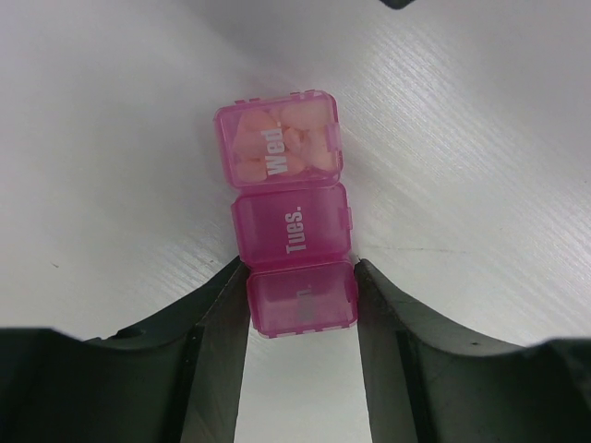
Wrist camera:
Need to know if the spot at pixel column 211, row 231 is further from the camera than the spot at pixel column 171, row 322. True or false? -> True.
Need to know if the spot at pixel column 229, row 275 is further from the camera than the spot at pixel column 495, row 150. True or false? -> False.
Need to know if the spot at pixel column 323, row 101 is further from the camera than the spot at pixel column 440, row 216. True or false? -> False.
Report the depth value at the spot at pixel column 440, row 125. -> The spot at pixel column 440, row 125 sits about 13.8 cm away.
